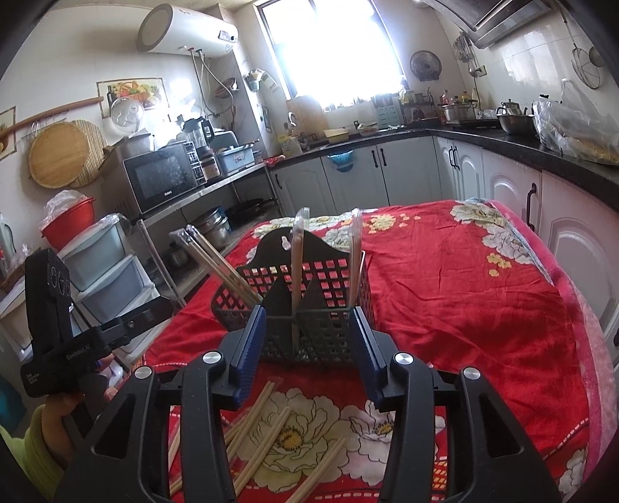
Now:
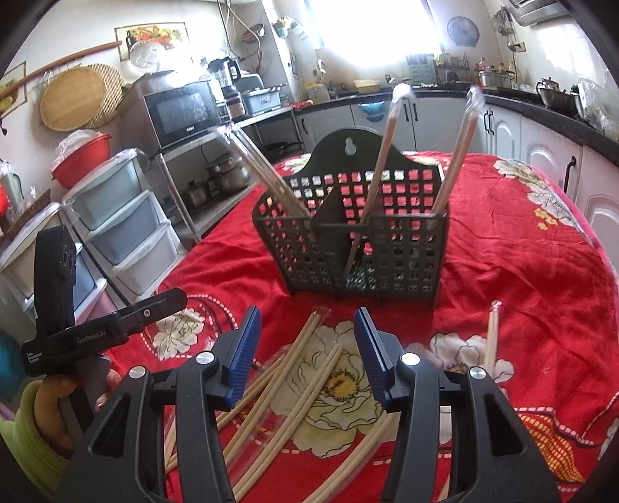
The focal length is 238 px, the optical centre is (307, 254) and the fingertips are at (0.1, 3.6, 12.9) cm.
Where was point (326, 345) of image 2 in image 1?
[279, 407]
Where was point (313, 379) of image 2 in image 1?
[268, 433]
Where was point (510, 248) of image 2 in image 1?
[452, 307]
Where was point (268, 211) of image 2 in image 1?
[225, 300]
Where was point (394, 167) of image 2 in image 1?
[325, 258]
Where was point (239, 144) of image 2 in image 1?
[195, 244]
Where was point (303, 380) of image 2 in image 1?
[260, 434]
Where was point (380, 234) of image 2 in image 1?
[308, 323]
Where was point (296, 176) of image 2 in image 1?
[247, 267]
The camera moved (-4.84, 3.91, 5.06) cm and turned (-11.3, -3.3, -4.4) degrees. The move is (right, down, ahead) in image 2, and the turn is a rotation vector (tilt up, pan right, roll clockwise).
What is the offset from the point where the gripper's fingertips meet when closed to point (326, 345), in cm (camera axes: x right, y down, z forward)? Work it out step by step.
In image 1: (279, 407)
Lens distortion: too large to triangulate
Estimated depth ≈ 21.4 cm
Right of the camera ≈ 1.8 cm
Down from the camera ≈ 8.6 cm
From the fingertips = (right, down, depth) - fingertips = (1.8, 8.6, 21.4) - (0.1, 3.6, 12.9) = (1.7, 5.0, 8.5) cm
If I closed now, would that point be between the fingertips? no
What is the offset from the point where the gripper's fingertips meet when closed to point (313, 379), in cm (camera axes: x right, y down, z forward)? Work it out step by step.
In image 1: (268, 433)
Lens distortion: too large to triangulate
Estimated depth ≈ 18.6 cm
Right of the camera ≈ 0.6 cm
Down from the camera ≈ 10.8 cm
From the fingertips = (right, down, depth) - fingertips = (0.6, 10.8, 18.6) - (0.1, 3.6, 12.9) = (0.5, 7.2, 5.7) cm
If I closed now, would that point be between the fingertips? no
